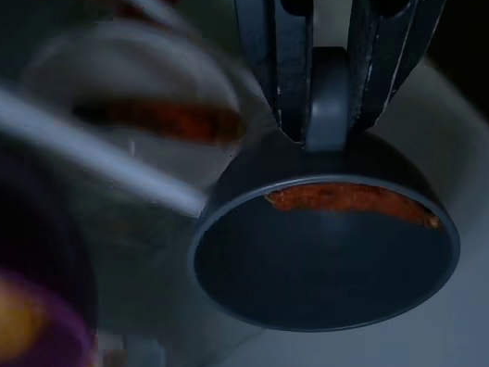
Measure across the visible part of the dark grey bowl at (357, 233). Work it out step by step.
Actual size: about 9.0 cm
Edge pixels: (196, 230), (457, 235)
Size in the image = sqrt((457 - 196)^2 + (235 - 230)^2) = 261 px
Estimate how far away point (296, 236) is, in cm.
20.4
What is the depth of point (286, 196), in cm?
16.0
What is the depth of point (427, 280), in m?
0.155
